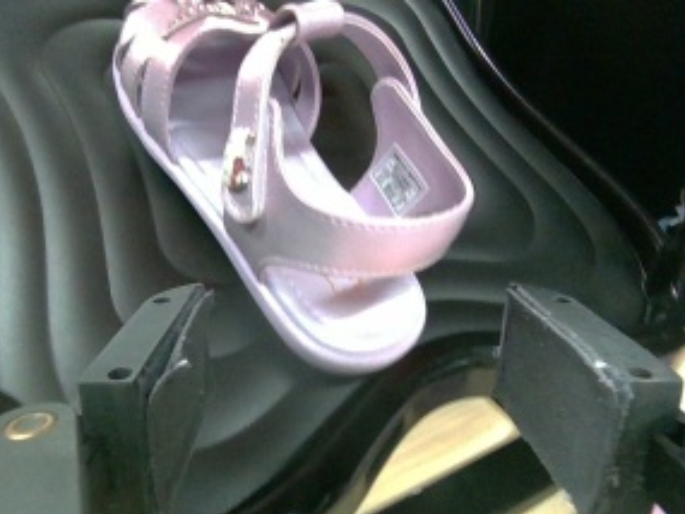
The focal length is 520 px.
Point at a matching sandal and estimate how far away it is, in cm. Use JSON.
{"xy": [328, 246], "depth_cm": 13.1}
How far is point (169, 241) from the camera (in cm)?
18.6
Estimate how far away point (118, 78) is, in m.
0.199
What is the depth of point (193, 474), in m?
0.143
